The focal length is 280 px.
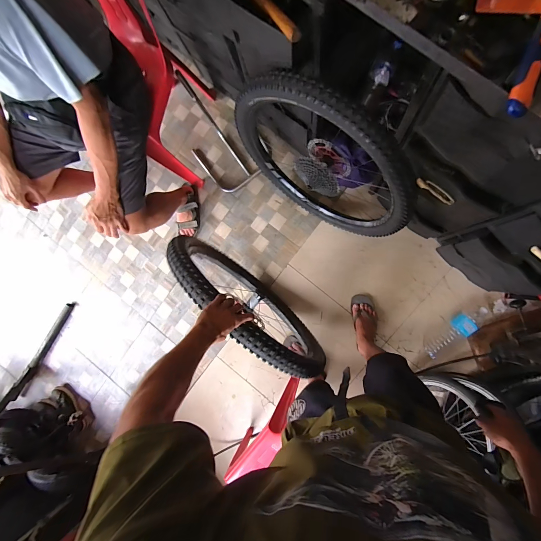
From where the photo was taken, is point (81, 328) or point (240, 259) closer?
point (240, 259)

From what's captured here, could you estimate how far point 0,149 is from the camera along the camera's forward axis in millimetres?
1016

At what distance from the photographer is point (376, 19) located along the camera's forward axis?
20.61 inches

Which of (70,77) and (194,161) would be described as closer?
(70,77)

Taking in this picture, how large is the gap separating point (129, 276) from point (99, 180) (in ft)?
2.49

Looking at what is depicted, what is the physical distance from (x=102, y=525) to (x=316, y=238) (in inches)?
49.34

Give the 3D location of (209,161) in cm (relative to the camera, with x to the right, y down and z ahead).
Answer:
(-30.2, -54.0, 150.3)

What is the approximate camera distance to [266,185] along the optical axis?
1437 mm

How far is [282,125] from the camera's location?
1.37m

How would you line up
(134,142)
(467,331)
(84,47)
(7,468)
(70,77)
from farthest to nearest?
(7,468), (467,331), (134,142), (84,47), (70,77)

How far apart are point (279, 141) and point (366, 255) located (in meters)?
0.69

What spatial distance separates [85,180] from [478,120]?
1479 millimetres

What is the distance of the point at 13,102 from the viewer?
0.89 meters

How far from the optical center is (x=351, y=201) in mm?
1282

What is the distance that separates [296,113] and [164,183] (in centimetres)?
78.1

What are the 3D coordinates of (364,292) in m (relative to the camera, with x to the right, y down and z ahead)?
(0.446, 0.108, 1.314)

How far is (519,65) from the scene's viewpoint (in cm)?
45.2

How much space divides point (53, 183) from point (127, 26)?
616mm

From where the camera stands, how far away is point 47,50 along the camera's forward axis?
677 mm

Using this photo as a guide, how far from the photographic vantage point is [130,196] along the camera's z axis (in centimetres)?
102.7

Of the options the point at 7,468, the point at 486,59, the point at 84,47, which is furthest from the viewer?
the point at 7,468

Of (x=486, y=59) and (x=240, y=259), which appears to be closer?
(x=486, y=59)

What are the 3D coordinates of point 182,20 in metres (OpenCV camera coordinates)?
(-0.315, -0.897, 1.133)
